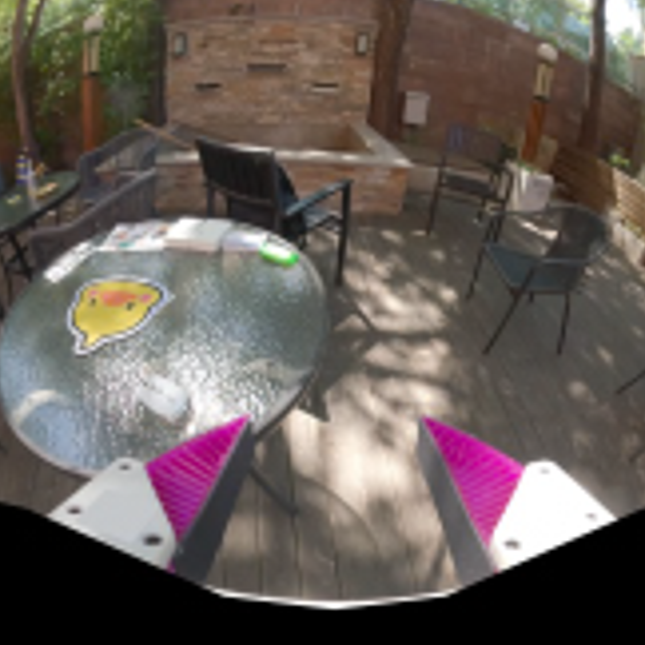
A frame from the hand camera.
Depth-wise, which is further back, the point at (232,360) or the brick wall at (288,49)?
the brick wall at (288,49)
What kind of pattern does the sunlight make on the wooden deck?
It makes a dappled pattern of bright patches and shadows.
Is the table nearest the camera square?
No, the nearest table has a round top.
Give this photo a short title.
Shady patio with a glass table
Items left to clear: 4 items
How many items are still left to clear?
There are 4 items left to clear.
